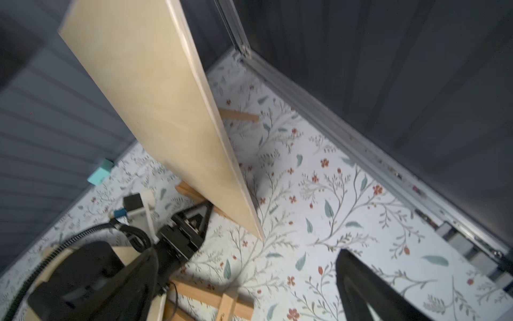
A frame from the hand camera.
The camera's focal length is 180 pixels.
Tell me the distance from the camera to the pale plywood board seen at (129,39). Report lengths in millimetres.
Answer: 148 millimeters
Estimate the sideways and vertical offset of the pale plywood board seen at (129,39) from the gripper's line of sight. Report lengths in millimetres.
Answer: Left: 100 millimeters, up: 103 millimeters
